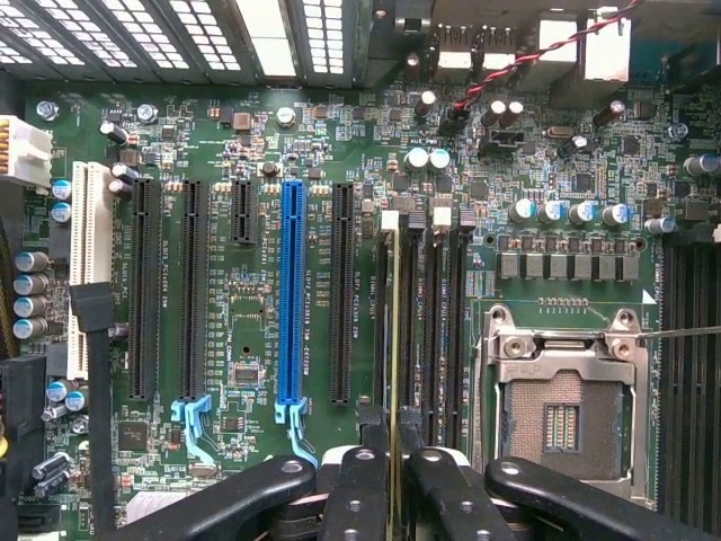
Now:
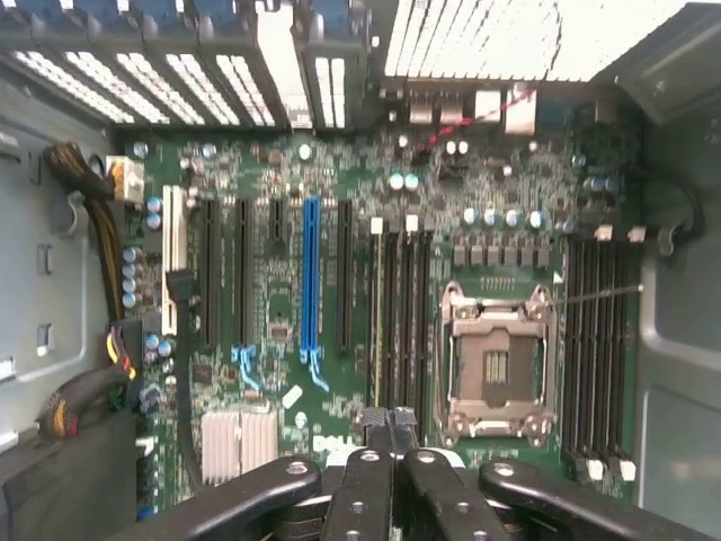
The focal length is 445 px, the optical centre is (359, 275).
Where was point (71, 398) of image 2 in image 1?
out of view
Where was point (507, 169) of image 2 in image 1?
[579, 139]
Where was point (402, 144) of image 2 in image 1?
[427, 102]
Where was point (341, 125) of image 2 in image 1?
[339, 72]
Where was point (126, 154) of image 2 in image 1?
[26, 116]
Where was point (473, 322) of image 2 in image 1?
[529, 362]
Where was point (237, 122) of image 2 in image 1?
[186, 68]
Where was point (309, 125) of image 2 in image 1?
[290, 73]
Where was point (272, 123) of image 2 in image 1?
[236, 68]
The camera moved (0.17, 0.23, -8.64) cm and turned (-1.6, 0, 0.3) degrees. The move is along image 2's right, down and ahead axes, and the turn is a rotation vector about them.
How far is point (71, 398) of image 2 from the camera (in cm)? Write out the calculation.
Match in image 1: out of view, so can't triangulate
Depth by eye ≈ 20.5 cm
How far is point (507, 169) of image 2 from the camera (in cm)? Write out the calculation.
Match in image 1: (579, 139)
Lens distortion: small
With the camera's turn undone = (579, 139) rotated by (1.6, 0, -0.3) degrees = (580, 124)
Disparity in x = 580 - 507 = 73 px
Pixels from centre = 580 - 359 = 221 px
Depth = (focal length * move right - pixels from centre * move ahead) / disparity = (445 * 0.17 - 221 * (-8.64)) / 73 = (75.65 - (-1909.44)) / 73 = 1985.09 / 73 = 27.2 cm
